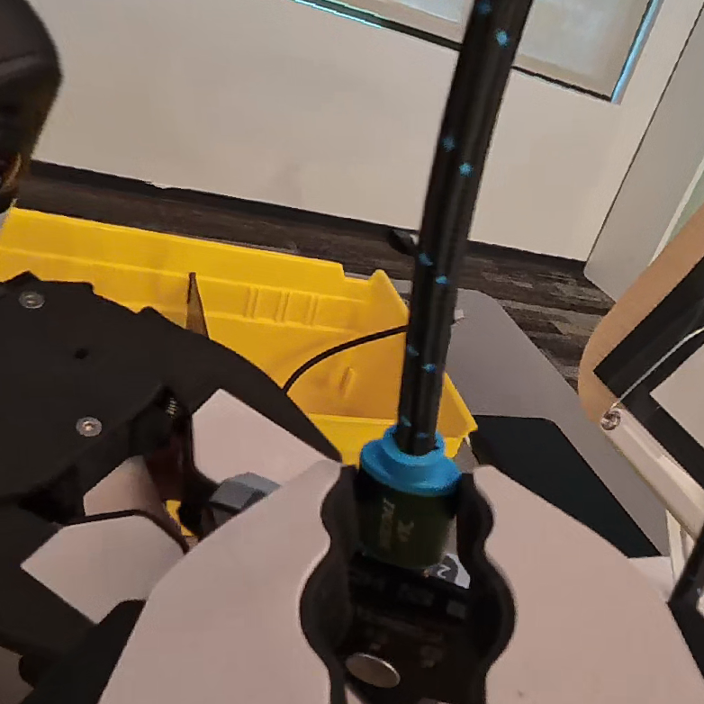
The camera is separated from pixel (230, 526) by 108 mm.
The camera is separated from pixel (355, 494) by 134 mm.
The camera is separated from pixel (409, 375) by 117 mm.
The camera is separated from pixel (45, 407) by 184 mm.
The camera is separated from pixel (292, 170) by 3128 mm.
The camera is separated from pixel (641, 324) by 427 mm.
